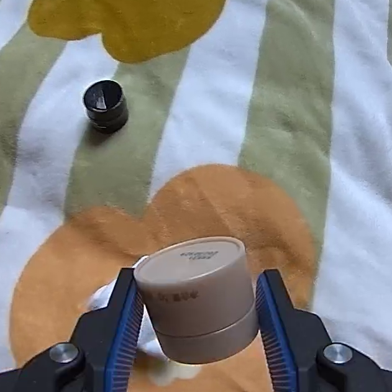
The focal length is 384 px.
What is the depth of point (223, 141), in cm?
28.9
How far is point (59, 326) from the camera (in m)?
0.252
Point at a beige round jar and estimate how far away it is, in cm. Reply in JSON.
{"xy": [197, 296], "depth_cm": 9.8}
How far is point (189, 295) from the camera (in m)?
0.098
